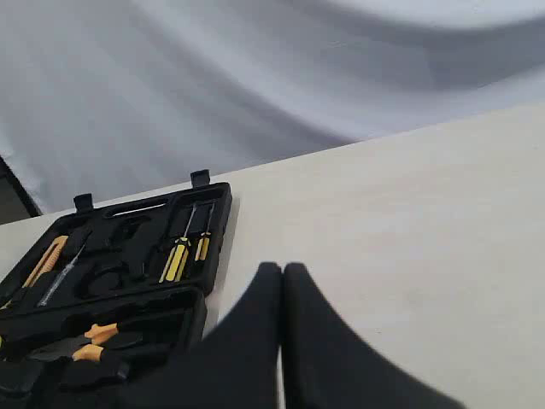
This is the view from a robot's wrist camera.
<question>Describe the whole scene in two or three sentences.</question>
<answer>An open black tool case sits on the left of a pale tabletop, holding several hand tools with yellow or orange handles. The rest of the table is clear, with a whitish-grey sheet hanging behind it. Dark gripper fingers stick up into the bottom of the view.</answer>
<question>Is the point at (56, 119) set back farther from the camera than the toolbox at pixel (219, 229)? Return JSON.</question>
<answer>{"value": true}</answer>
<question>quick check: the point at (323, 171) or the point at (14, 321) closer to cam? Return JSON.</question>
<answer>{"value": "point at (14, 321)"}</answer>
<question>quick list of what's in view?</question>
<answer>black tool case, hand tools, table, whitish-grey sheet, gripper fingers</answer>
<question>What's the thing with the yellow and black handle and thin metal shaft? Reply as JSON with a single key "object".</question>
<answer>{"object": "screwdriver"}</answer>
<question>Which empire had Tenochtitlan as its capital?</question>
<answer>the Aztec Empire</answer>
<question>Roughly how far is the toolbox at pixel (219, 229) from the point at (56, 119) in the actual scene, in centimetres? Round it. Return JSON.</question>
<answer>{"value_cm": 72}</answer>
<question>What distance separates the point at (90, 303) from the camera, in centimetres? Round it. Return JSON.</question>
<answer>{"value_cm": 44}</answer>
